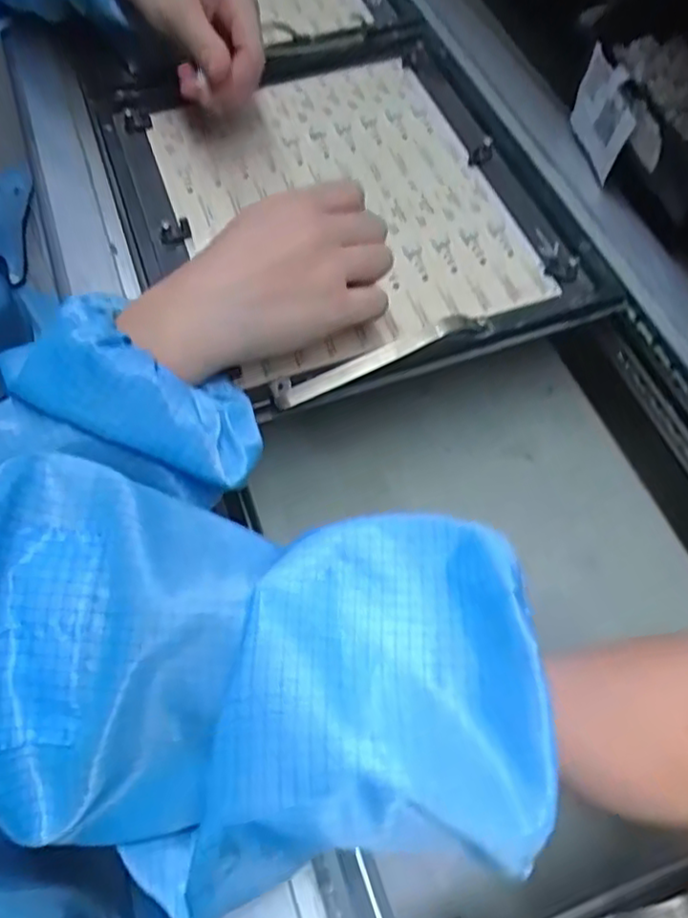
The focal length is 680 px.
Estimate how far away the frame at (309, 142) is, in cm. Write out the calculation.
Edge pixels: (134, 264), (514, 148)
Real span ≈ 27.6 cm
Span in the image = √((514 − 134)² + (264 − 148)²) = 397 px
Distance = focal length × real span / span in the image = 680 × 27.6 / 397 = 47.3 cm
